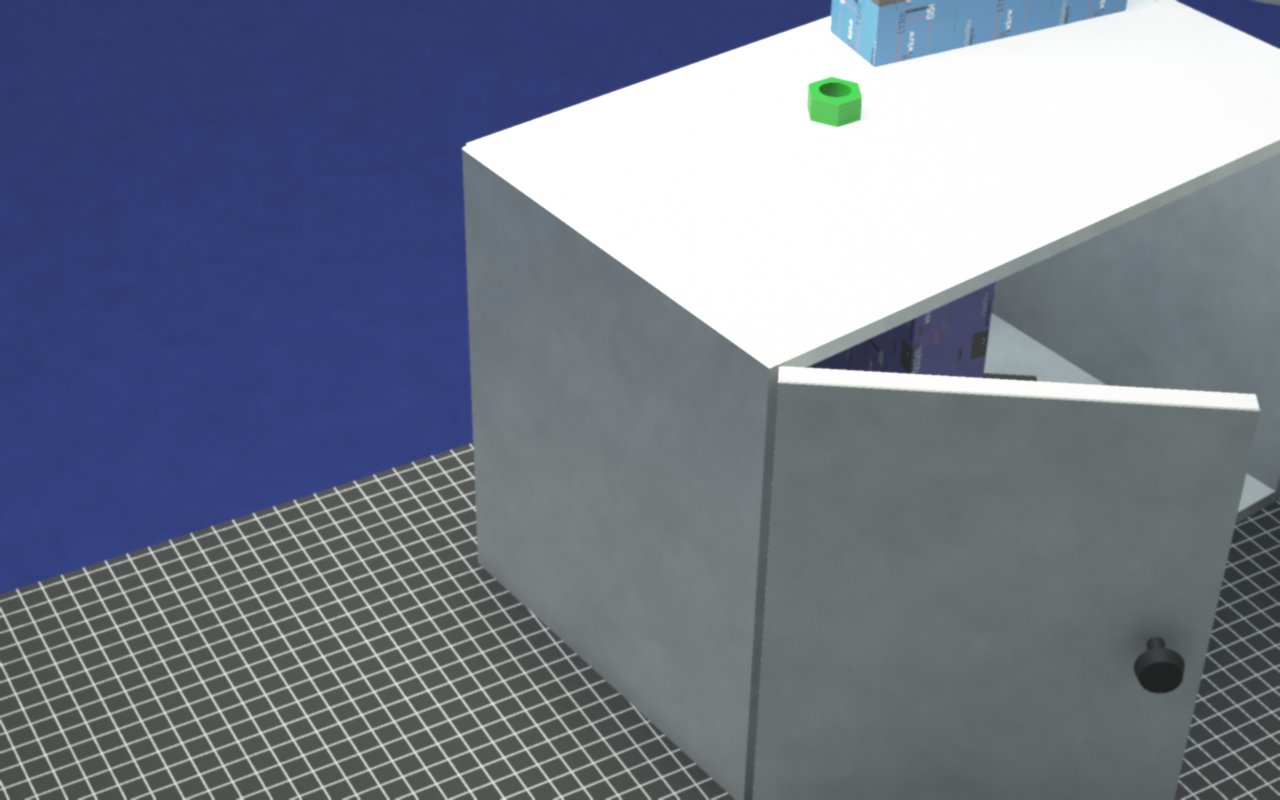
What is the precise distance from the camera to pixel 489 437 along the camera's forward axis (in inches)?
57.34

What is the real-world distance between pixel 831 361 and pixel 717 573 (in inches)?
9.67

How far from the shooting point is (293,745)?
139.4 centimetres

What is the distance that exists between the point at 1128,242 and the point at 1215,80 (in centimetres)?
21.8

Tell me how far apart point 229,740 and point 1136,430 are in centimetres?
60.6

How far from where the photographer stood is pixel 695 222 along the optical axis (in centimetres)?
128.1

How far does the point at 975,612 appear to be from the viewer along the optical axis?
48.65 inches

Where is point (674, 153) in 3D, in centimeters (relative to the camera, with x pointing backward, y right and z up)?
(-134.6, 2.1, 15.0)

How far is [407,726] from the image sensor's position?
140.9 centimetres

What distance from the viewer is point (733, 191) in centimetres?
131.1

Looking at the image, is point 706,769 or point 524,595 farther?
point 524,595

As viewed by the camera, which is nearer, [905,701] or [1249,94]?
[905,701]

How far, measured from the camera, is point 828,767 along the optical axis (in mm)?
1316

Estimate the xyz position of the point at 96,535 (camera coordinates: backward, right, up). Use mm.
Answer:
(-2989, -734, -183)

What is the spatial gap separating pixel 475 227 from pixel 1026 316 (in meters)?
0.561

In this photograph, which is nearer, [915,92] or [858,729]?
[858,729]

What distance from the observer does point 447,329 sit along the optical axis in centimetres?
340.2
